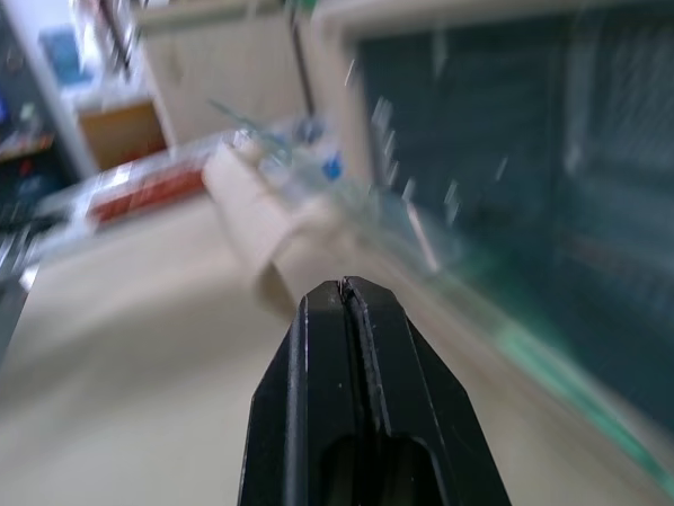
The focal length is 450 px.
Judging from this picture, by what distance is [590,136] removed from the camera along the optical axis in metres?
0.340

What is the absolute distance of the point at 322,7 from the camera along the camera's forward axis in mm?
269

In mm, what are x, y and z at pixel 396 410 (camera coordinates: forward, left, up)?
(60, -8, -21)

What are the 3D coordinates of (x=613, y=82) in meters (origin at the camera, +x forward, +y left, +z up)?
(0.313, -0.192, 0.118)

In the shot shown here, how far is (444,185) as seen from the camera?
333 millimetres

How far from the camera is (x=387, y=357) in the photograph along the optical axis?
0.218 ft

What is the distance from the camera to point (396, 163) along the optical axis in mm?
313

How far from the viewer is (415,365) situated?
0.219 feet

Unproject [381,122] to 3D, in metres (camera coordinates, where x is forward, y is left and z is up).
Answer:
(0.300, -0.030, 0.088)

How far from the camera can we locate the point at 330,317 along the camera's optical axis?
75 mm

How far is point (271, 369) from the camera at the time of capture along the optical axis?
0.229ft

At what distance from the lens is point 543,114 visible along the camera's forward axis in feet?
1.100
